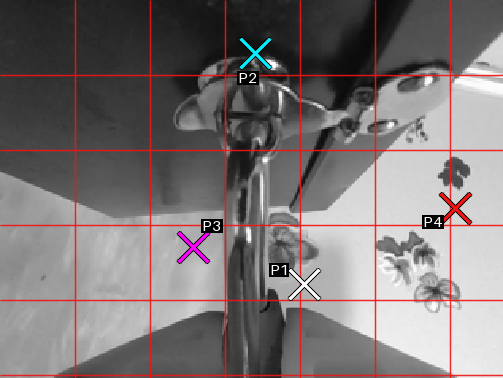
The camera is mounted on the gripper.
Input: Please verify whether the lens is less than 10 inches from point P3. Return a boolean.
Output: false
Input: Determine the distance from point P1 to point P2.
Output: About 24.2 inches apart.
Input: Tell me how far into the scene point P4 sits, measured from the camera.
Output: It's about 27.4 inches away.
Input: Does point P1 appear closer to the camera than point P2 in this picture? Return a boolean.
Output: false
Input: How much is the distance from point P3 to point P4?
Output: approx 16.4 inches
